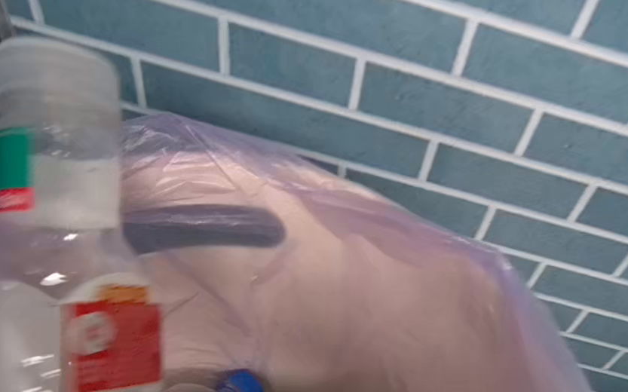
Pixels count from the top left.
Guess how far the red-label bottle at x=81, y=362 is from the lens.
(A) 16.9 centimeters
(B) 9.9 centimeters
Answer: (A) 16.9 centimeters
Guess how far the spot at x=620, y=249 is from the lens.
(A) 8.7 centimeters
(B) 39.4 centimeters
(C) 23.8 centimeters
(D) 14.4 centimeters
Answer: (B) 39.4 centimeters
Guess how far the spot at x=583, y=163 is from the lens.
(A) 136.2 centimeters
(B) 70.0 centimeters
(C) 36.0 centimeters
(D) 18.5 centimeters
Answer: (C) 36.0 centimeters
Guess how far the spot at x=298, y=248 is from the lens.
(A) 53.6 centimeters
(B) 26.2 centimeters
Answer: (B) 26.2 centimeters
